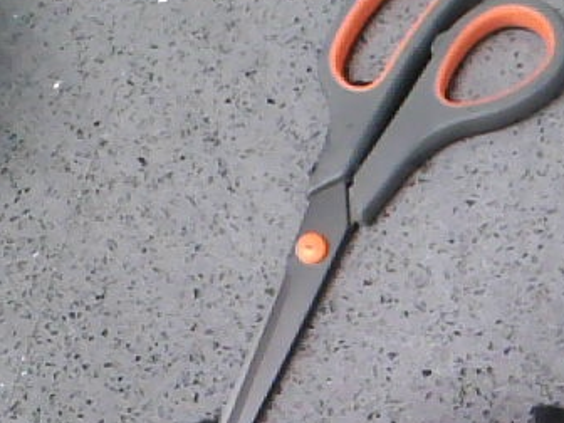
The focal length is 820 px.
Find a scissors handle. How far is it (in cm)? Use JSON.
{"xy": [430, 120], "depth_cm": 26.5}
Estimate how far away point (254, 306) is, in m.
0.265
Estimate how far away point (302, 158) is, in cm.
28.1
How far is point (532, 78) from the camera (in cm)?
26.3
